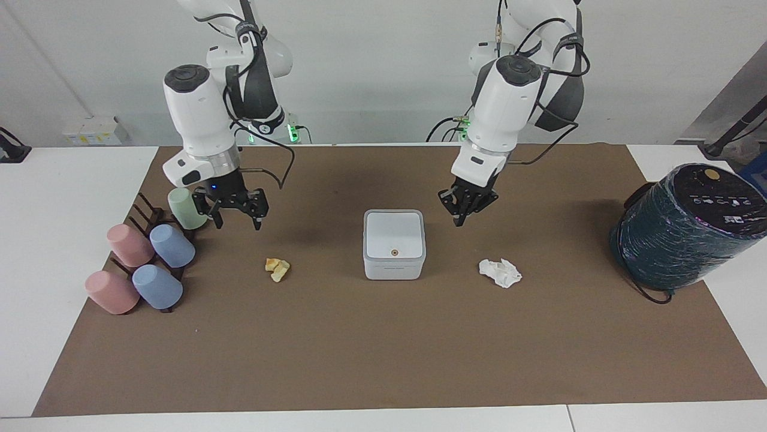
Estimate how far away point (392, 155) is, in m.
1.220
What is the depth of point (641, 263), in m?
0.915
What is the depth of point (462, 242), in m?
1.029
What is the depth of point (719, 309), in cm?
93.1
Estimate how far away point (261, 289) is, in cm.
93.4
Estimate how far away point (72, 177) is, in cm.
113.6
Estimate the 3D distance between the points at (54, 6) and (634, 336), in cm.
223.5
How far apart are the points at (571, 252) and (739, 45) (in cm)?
157.6
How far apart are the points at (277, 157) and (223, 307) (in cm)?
51.7
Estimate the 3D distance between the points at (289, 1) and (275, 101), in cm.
99.8
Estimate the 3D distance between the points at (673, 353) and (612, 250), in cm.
27.6
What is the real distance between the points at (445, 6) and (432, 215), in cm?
95.0
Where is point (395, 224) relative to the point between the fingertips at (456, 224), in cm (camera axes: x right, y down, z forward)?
-13.2, 0.4, 10.2
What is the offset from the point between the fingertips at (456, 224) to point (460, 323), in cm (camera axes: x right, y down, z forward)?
2.6, 24.2, 8.7
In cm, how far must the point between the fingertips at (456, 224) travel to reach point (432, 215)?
27.2
